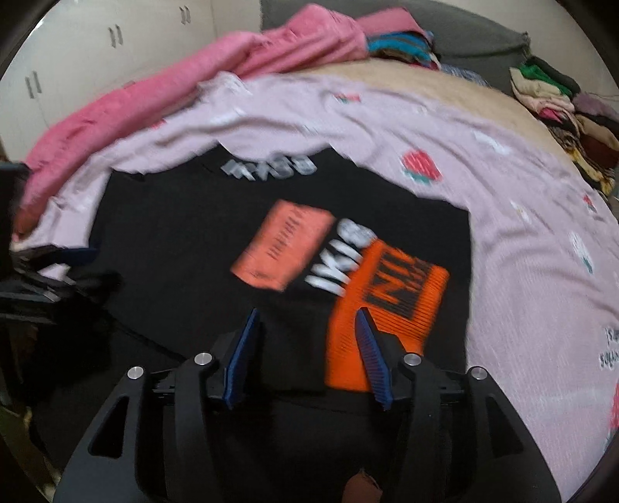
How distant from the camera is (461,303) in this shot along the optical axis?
12.6 cm

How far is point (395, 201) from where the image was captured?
0.592ft

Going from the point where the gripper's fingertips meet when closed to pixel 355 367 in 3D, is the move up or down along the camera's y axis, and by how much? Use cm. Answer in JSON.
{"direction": "down", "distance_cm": 2.1}

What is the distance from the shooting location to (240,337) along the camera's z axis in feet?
0.301

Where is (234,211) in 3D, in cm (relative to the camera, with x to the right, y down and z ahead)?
(-5.9, -3.5, 18.3)

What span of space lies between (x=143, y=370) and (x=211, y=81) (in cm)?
70.8

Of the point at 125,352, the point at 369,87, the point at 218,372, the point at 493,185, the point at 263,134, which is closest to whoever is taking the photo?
the point at 218,372

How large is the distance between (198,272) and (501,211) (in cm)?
29.3

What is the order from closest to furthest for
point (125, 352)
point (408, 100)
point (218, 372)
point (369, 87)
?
point (218, 372)
point (125, 352)
point (408, 100)
point (369, 87)

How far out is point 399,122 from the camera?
31.3 centimetres

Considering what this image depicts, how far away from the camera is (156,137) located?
0.284 metres

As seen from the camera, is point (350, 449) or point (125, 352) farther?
point (125, 352)

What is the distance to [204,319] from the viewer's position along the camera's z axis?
0.410ft

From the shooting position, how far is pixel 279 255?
15.0cm

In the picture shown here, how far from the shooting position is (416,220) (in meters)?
0.166

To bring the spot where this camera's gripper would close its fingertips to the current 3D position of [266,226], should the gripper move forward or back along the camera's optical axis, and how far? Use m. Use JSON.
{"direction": "forward", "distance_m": 0.037}

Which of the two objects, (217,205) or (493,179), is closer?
(217,205)

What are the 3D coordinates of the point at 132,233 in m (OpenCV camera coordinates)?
(-0.159, -0.019, 0.172)

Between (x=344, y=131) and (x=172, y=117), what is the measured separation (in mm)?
465

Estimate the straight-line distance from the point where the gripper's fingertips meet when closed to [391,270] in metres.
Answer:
0.055

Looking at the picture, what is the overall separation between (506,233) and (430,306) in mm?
148

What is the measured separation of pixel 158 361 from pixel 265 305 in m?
0.085

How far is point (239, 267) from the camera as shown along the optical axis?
0.148 m

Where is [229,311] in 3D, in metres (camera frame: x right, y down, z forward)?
(-0.045, 0.033, 0.129)

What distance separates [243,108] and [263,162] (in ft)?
0.658

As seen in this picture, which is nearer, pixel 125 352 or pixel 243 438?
pixel 243 438

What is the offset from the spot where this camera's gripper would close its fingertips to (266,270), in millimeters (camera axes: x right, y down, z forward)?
(-26, -27, 15)
